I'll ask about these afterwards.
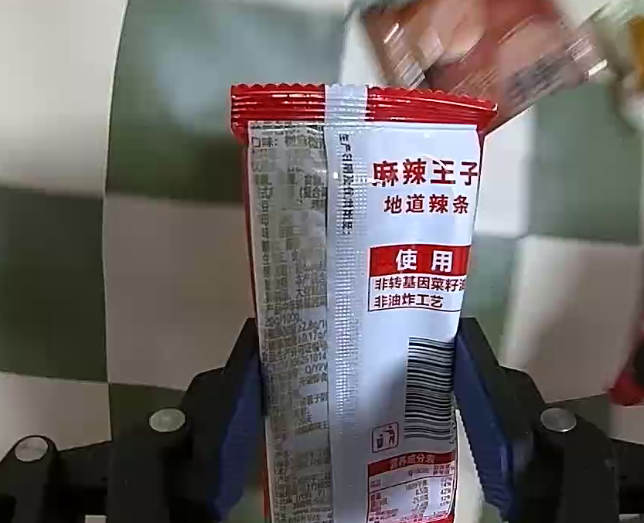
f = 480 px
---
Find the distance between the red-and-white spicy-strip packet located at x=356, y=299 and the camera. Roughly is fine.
0.11 m
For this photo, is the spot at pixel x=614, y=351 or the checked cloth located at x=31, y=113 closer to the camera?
the checked cloth located at x=31, y=113
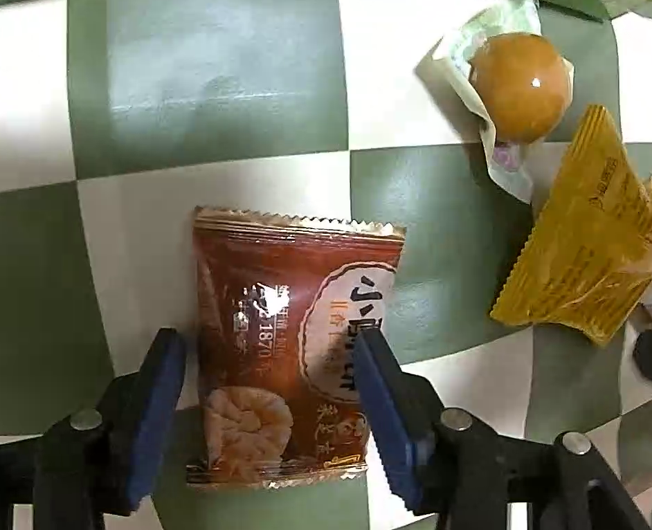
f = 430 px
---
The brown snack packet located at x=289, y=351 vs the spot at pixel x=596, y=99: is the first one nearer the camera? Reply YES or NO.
YES
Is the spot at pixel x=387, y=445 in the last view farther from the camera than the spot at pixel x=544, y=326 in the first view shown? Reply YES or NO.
NO
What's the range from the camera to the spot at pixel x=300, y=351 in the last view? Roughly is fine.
0.13 m
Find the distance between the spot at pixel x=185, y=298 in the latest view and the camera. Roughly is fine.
0.12 m
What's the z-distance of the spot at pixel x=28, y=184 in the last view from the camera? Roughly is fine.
0.10 m
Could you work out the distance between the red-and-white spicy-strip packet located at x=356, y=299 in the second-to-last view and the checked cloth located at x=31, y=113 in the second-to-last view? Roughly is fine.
0.15 m
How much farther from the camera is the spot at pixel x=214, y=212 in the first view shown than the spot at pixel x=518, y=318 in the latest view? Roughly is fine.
0.03 m
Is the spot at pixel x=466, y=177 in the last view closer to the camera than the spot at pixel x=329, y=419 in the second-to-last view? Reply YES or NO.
NO
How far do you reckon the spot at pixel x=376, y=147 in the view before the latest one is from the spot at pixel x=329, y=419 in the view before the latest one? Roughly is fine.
0.07 m
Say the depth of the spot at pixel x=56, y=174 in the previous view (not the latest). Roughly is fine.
0.17 m
